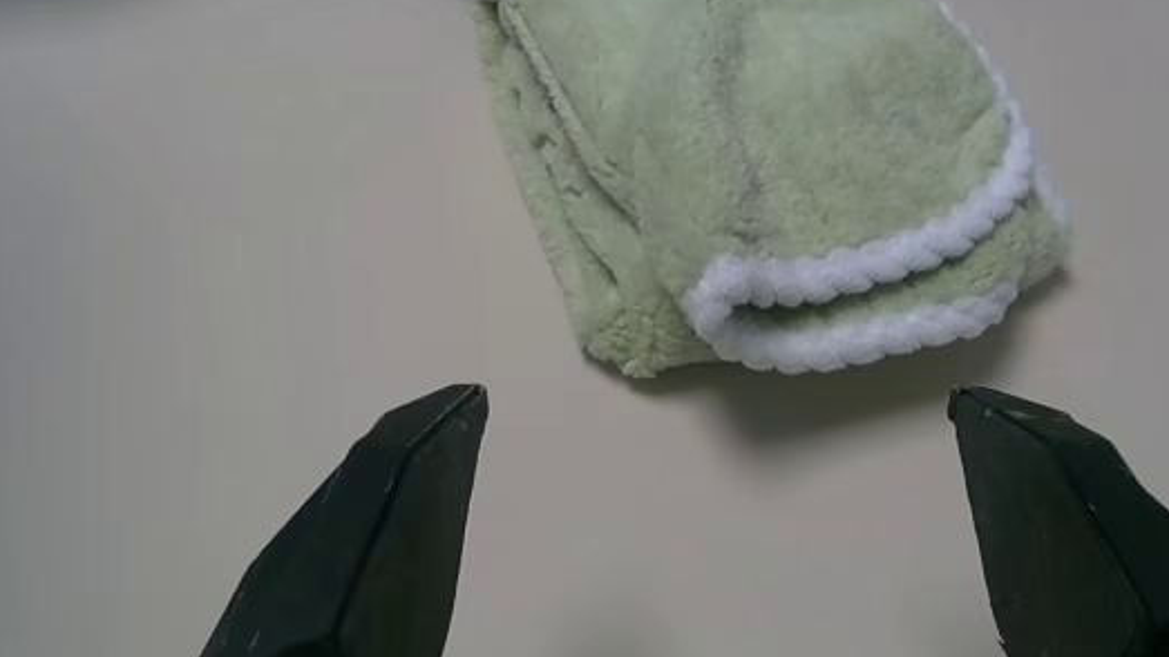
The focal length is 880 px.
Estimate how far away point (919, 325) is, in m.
0.199
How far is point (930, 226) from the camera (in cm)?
20.4
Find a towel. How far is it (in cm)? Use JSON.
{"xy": [758, 141], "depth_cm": 20.6}
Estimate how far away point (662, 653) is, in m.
0.184
